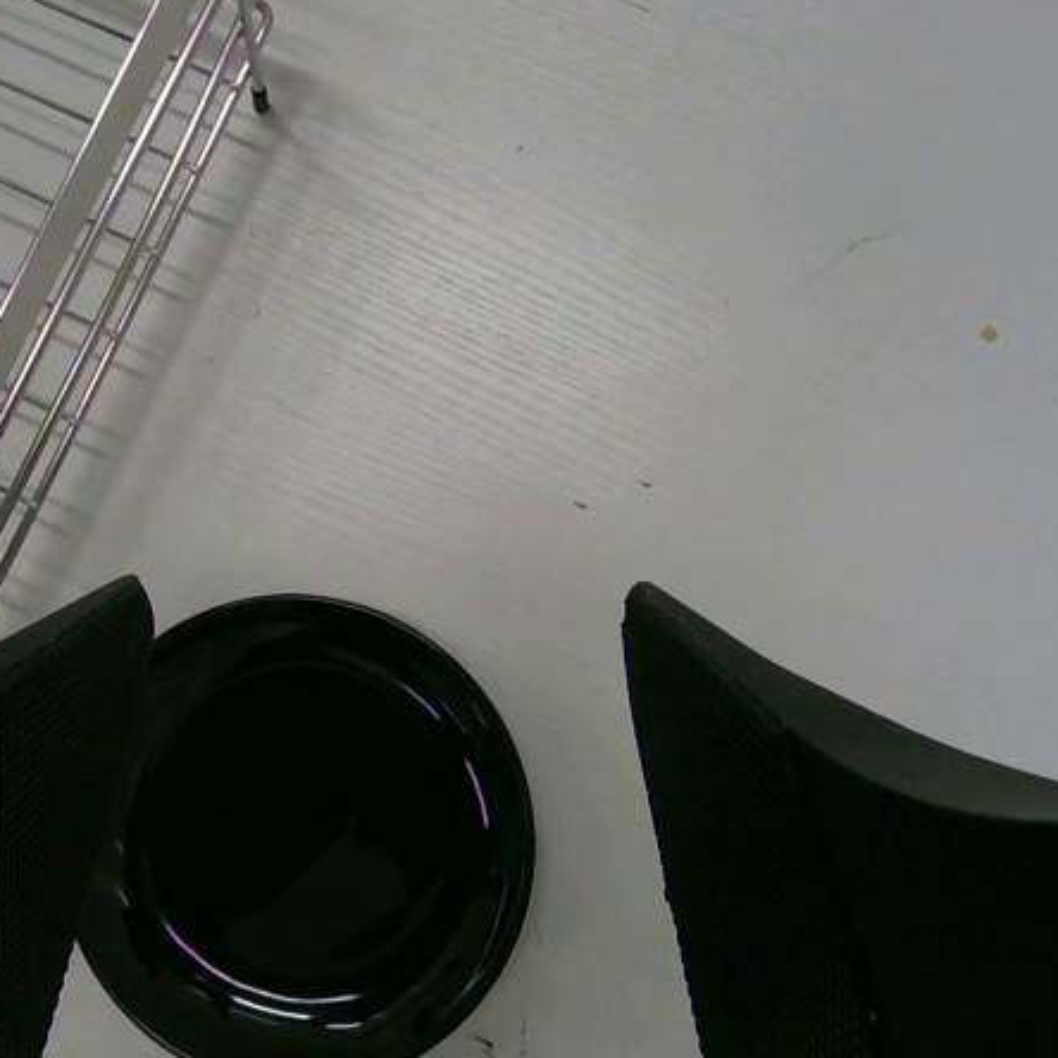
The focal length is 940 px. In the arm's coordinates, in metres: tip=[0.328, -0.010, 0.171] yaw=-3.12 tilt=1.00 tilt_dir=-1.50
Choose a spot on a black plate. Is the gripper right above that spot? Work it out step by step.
Black plate: at (310, 890)
Spot straight below the gripper: (440, 603)
Error right in the image ≈ -0.040 m
Error up in the image ≈ -0.090 m
Image right, in the arm's axes = (cos(yaw), sin(yaw)) = (cos(-3.12), sin(-3.12)) = (-1.000, -0.022)
Image up, in the arm's axes = (-sin(yaw), cos(yaw)) = (0.022, -1.000)
Move = error right × image right + error up × image up = -0.040 × (-1.000, -0.022) + (-0.090) × (0.022, -1.000) = (0.038, 0.091) m
New position = tip + move = (0.328, -0.010) + (0.038, 0.091) = (0.366, 0.081) m
Length of the move = √(0.038² + 0.091²) = 0.099 m
Lined up (within 0.02 m)? 0.099 ≥ 0.02, so no
